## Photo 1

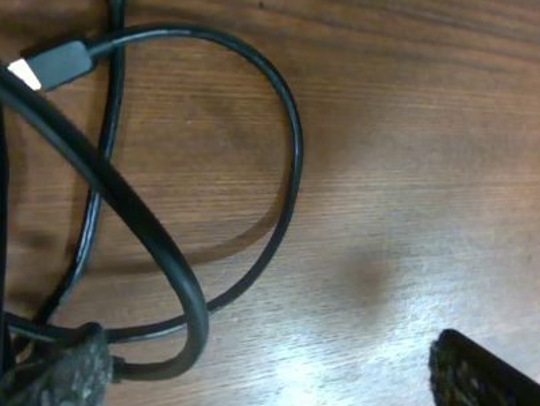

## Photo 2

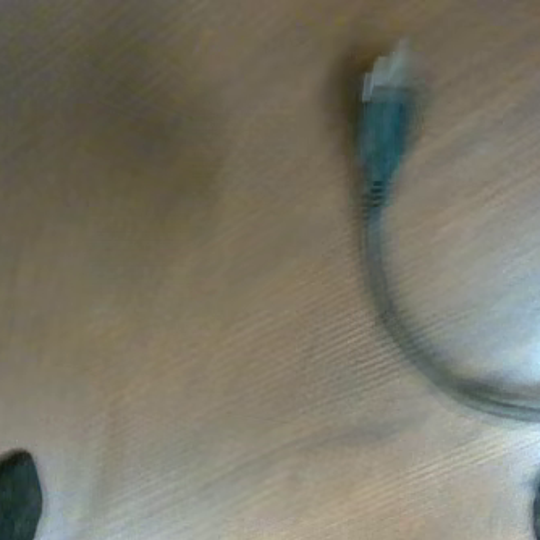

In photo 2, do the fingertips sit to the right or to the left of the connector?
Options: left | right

left

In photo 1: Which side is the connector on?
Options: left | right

left

